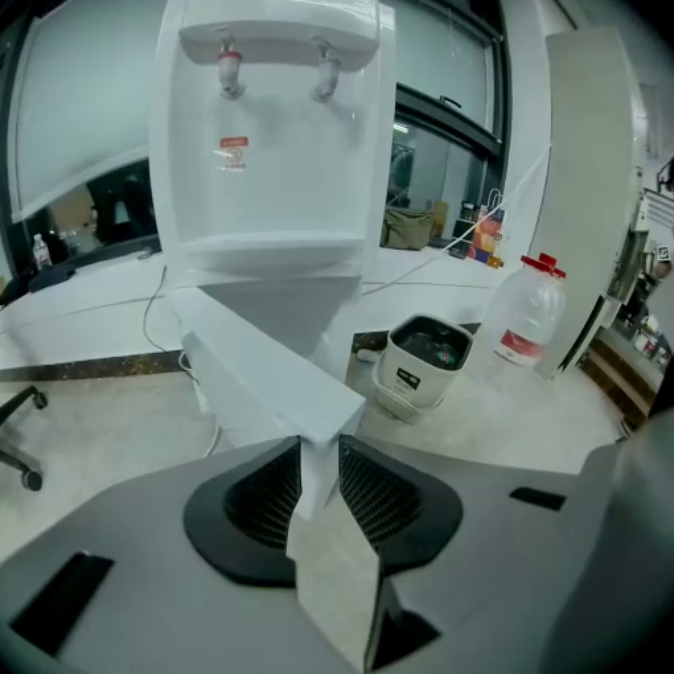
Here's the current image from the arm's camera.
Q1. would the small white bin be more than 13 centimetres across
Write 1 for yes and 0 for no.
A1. 1

